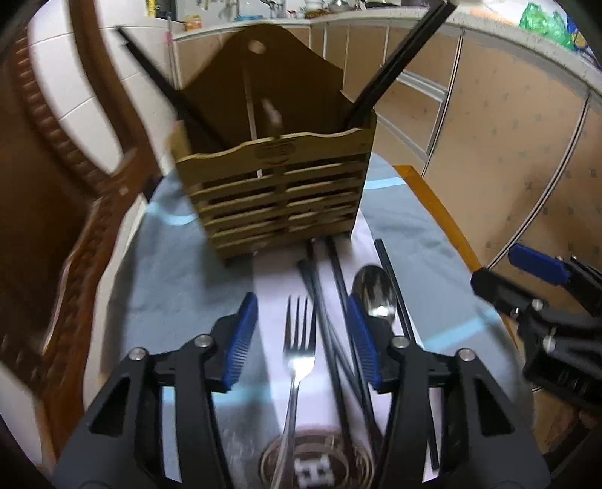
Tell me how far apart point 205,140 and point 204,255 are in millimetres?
119

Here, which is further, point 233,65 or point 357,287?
point 357,287

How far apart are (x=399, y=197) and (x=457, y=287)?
5.12 inches

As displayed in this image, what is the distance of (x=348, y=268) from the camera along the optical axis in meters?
0.216

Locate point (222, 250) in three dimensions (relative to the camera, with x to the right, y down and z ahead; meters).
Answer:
(-0.072, 0.006, 0.203)

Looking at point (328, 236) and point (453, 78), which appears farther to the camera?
point (453, 78)

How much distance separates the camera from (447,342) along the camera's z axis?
0.159 m

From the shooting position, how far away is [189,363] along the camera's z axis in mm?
63

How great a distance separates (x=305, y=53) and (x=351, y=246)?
0.185 metres

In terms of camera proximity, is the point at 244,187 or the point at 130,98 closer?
the point at 244,187

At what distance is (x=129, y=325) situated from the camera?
6.72 inches

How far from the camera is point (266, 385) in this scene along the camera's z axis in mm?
153

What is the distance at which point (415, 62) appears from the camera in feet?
1.732

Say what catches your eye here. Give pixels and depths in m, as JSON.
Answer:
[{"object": "cloth", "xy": [181, 278], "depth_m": 0.210}, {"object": "spoon", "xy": [377, 290], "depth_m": 0.181}, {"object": "fork", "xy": [297, 350], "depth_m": 0.170}, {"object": "slatted wooden utensil holder", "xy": [275, 195], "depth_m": 0.170}]

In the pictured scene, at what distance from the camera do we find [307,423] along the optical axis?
132 millimetres

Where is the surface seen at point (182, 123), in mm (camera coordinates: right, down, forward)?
(-90, -91, 141)

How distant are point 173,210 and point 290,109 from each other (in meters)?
0.193

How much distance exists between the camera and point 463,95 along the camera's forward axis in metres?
0.417
